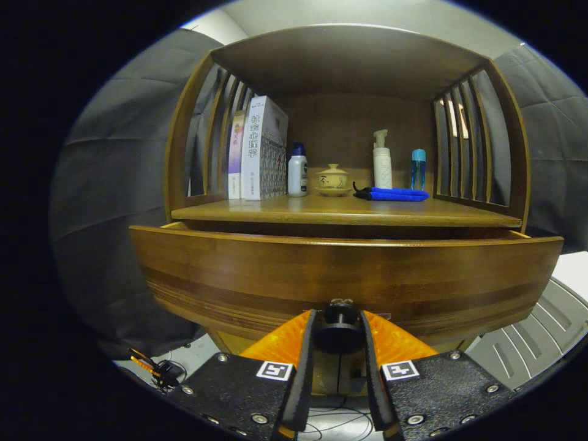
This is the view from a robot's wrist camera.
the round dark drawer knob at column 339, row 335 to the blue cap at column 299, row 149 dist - 0.419 m
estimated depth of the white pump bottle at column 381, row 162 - 0.431 m
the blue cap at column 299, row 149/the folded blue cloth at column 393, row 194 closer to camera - the folded blue cloth
